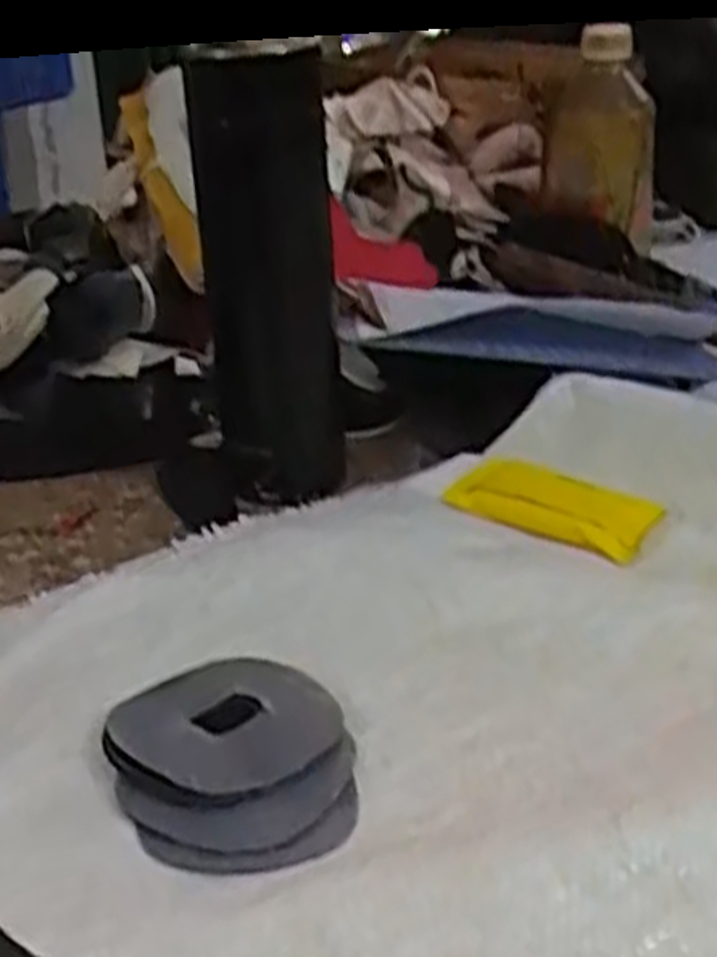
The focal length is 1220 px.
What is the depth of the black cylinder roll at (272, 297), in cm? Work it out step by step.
Endpoints: (254, 42), (280, 504)
Real size ≈ 23.3 cm
Apparent size = √((280 - 254)² + (504 - 42)²) = 463 px
Distance from the camera = focal length · real size / apparent size = 1220 · 23.3 / 463 = 61.4 cm
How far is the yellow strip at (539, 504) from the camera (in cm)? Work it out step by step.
Endpoints: (459, 476), (644, 538)
Real size ≈ 9.4 cm
Apparent size = √((644 - 459)² + (538 - 476)²) = 195 px
Distance from the camera = focal length · real size / apparent size = 1220 · 9.4 / 195 = 58.8 cm
